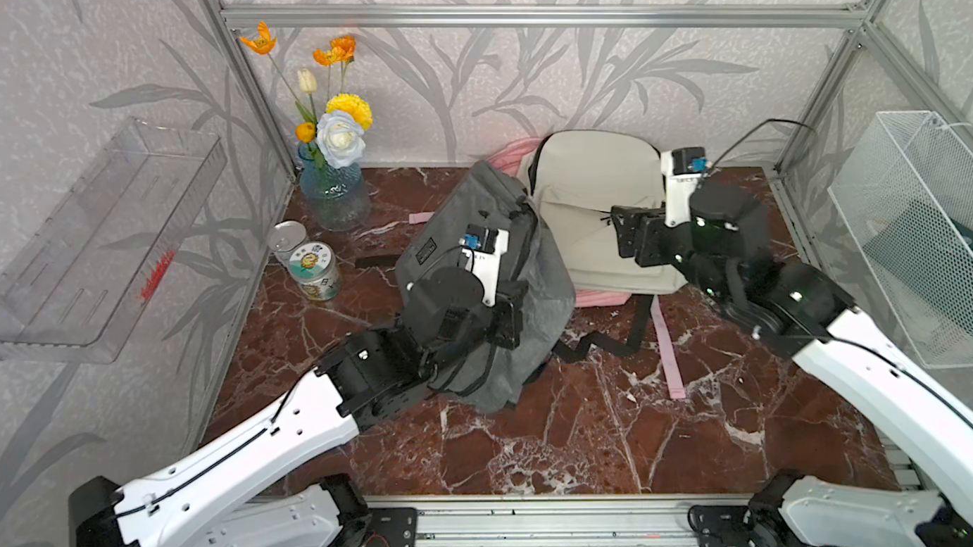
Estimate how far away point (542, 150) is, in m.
1.142
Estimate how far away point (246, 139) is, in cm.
109.0
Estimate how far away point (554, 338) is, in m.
0.697
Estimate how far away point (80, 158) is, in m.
0.682
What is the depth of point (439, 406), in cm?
87.7
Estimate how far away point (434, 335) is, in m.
0.510
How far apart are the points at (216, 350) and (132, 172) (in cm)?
38.1
